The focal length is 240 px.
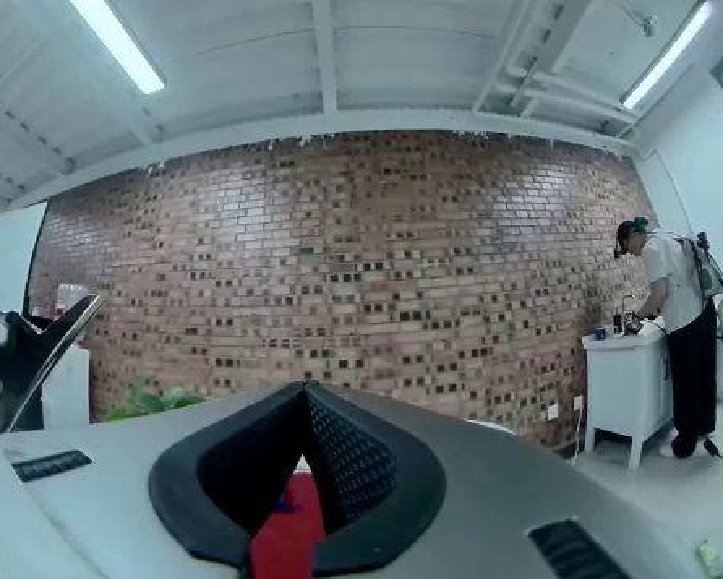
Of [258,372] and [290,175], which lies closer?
[258,372]

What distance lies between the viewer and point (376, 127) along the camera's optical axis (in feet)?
7.128

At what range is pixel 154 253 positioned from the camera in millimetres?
1739

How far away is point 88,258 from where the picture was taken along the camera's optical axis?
163.5 centimetres

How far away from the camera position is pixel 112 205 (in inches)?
69.28

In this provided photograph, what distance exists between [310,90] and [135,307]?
2883 mm

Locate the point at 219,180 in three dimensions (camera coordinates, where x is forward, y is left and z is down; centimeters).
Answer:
(191.8, 132.4, -103.0)

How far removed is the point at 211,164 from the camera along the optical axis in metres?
1.944

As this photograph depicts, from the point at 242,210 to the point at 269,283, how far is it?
73.2 cm

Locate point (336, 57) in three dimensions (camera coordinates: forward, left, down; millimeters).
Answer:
(1763, 121, -2220)

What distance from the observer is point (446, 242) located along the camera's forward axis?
2.007 m

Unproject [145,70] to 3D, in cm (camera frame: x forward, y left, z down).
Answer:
(94.5, 157.5, -167.7)

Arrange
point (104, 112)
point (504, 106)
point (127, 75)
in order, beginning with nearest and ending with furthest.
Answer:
point (127, 75), point (104, 112), point (504, 106)

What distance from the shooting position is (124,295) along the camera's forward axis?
1638 millimetres

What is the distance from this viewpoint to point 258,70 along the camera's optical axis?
1.708 m

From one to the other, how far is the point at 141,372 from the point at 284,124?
2.791 meters

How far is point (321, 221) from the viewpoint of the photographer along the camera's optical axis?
1.925m

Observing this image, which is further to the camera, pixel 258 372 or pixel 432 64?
pixel 432 64

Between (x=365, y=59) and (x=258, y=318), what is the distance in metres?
2.636

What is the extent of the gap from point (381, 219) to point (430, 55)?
6.031 feet

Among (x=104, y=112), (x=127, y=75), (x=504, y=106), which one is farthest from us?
(x=504, y=106)

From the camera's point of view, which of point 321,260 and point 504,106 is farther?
point 504,106

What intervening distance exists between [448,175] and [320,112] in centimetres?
155.4
